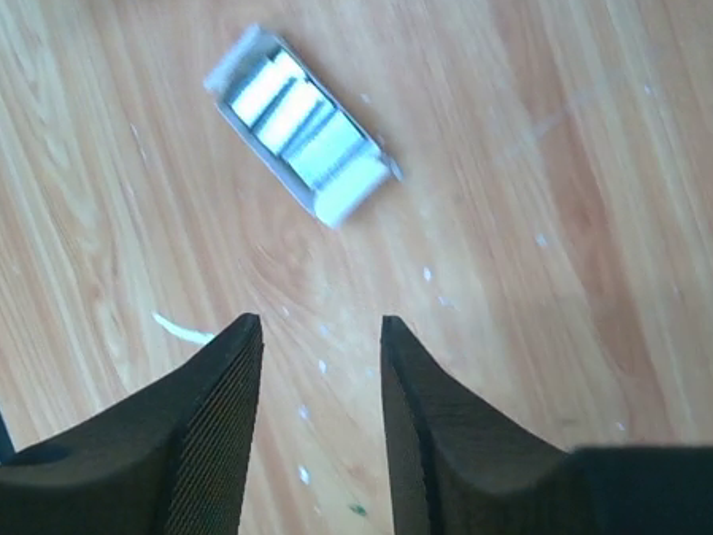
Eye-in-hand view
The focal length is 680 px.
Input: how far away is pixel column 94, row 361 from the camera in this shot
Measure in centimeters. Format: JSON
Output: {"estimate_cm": 29.0}
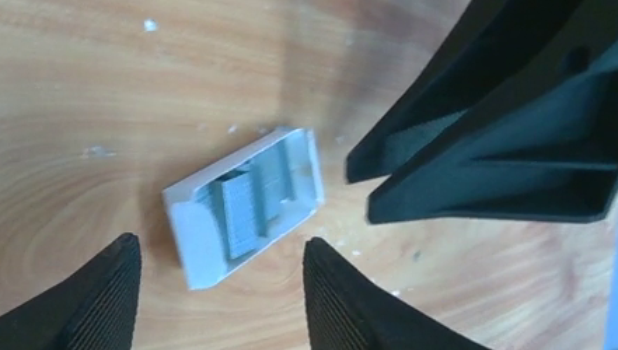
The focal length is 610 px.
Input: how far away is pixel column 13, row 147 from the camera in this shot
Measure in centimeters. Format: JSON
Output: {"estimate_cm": 14.3}
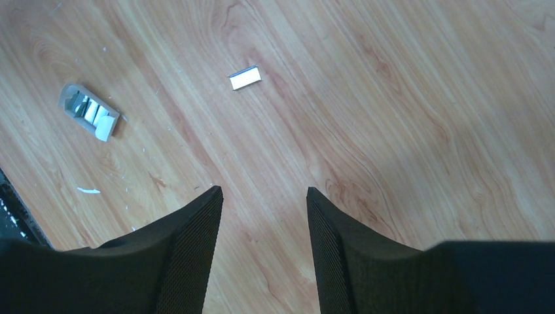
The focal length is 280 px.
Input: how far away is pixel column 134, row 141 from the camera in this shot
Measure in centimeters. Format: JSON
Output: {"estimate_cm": 29.3}
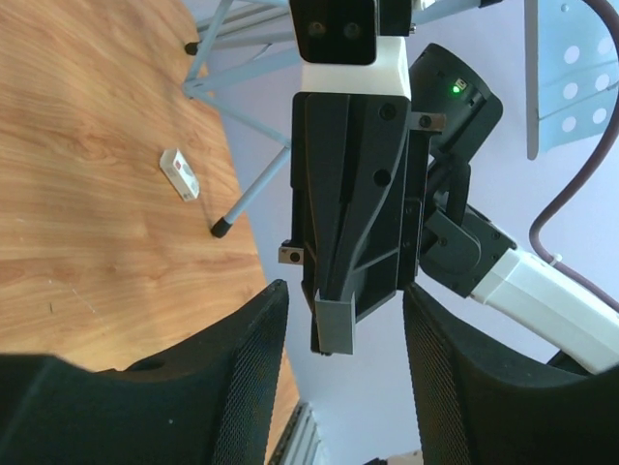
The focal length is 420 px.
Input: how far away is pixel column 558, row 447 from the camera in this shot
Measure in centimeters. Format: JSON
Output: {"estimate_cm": 4.2}
